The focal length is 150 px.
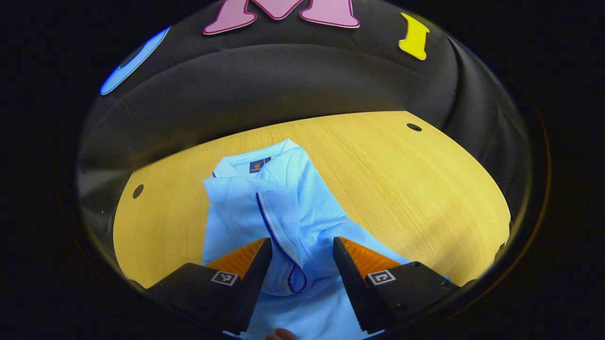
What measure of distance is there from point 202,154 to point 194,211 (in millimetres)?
186

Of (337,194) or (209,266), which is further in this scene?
(337,194)

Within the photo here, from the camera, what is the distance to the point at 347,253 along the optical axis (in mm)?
106

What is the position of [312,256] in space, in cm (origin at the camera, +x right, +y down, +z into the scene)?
(1.2, 10.3, 14.1)

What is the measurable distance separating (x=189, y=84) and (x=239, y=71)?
0.345 feet

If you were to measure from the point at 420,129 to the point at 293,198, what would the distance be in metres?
0.479

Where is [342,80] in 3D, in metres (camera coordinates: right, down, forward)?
(0.102, -0.258, 0.299)

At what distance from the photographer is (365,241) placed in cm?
13.9

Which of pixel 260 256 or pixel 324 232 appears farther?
pixel 324 232

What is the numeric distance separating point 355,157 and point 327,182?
0.286 ft

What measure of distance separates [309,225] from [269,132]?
0.280 metres

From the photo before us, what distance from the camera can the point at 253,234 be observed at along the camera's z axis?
0.163 m

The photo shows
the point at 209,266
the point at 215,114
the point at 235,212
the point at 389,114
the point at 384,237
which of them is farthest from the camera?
the point at 389,114

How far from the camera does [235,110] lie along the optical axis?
297 mm

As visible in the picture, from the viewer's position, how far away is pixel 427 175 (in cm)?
21.7

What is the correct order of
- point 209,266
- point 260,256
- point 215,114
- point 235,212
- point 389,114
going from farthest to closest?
point 389,114
point 215,114
point 235,212
point 260,256
point 209,266

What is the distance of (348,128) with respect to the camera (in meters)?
0.354

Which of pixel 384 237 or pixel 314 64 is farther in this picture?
pixel 314 64

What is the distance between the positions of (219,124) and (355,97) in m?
0.375

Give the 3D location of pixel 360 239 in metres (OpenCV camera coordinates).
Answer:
(0.065, 0.082, 0.142)

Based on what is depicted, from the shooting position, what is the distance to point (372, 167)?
245mm

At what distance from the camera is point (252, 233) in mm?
165

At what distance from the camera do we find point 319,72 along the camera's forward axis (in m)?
0.264
